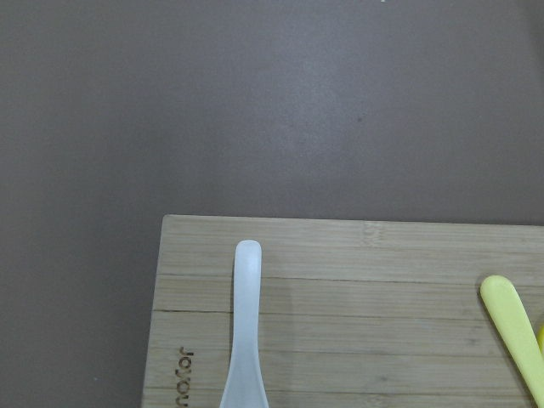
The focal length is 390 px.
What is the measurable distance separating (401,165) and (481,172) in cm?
6.2

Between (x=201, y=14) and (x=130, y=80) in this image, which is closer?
(x=130, y=80)

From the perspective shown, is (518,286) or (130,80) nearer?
(518,286)

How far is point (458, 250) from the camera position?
0.875 ft

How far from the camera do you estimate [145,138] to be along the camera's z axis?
0.30 m

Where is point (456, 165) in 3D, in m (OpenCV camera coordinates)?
(0.142, -0.029, 0.304)

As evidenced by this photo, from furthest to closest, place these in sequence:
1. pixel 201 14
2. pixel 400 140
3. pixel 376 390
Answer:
1. pixel 201 14
2. pixel 400 140
3. pixel 376 390

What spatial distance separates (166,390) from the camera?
23.4 centimetres

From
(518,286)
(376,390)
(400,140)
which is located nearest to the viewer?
(376,390)

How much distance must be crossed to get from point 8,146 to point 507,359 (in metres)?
0.38

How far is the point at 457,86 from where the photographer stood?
0.33 metres

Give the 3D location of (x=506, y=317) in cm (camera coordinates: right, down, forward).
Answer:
(14.6, 7.2, 24.6)

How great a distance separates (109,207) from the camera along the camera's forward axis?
0.930 feet

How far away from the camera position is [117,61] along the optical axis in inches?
12.60

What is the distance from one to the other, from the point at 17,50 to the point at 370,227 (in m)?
0.31

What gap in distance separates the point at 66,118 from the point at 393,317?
0.28 metres

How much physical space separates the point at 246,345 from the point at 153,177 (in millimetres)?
140

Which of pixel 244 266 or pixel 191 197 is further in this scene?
pixel 191 197

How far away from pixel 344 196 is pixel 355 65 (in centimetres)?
11.7

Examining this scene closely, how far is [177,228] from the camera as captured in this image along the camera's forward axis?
10.42 inches

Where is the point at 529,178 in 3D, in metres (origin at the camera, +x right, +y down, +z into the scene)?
(0.198, -0.019, 0.302)

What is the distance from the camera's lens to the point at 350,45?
1.095ft

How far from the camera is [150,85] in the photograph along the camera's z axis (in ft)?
1.03
